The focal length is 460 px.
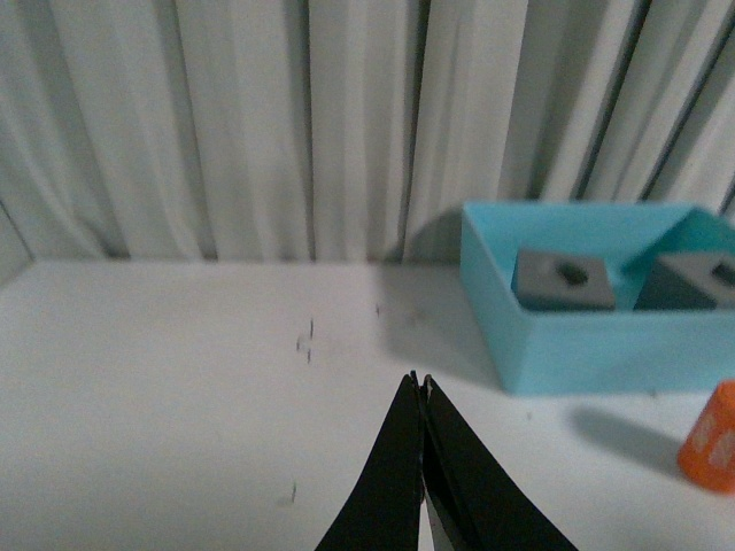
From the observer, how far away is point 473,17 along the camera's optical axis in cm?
44.7

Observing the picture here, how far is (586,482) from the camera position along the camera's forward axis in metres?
0.366

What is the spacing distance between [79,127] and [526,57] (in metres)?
0.517

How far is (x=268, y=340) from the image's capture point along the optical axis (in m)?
0.505

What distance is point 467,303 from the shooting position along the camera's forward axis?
1.843ft

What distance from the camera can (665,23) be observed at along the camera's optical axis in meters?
0.464

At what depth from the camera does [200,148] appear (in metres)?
0.530

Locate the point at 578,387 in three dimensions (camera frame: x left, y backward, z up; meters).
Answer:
(-0.199, -0.431, -0.099)

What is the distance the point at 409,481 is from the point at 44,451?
436mm

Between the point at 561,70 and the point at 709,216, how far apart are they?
10.52 inches

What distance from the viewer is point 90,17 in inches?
17.75

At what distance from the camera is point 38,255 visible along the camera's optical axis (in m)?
0.630

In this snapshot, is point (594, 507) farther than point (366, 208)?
No

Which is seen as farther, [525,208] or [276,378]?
[525,208]

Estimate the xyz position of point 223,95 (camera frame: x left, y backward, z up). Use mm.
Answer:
(156, -495, 203)

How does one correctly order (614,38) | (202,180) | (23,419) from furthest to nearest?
(202,180) > (614,38) > (23,419)

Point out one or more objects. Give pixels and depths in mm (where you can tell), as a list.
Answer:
- box (574, 346)
- cylinder (712, 439): 344 mm

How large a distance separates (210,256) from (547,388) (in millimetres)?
461
